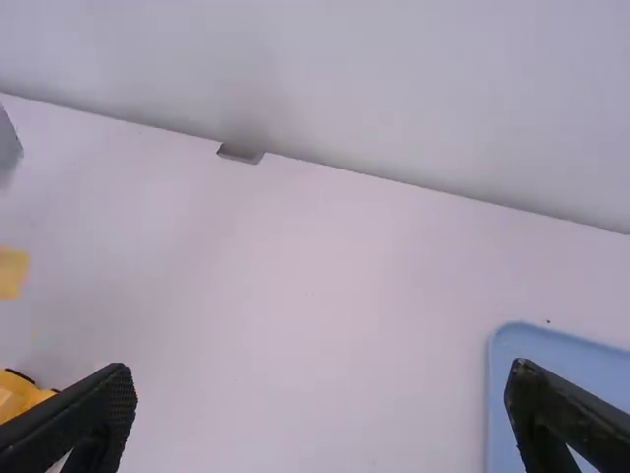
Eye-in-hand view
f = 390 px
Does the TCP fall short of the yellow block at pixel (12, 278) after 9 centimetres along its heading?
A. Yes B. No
A
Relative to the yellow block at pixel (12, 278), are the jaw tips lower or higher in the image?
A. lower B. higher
A
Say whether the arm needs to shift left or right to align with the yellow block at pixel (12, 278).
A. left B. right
A
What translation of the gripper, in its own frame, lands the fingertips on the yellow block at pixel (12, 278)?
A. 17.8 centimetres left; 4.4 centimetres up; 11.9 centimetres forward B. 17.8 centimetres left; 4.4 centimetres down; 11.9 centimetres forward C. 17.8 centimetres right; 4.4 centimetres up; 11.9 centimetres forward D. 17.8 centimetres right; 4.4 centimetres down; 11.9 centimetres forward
B
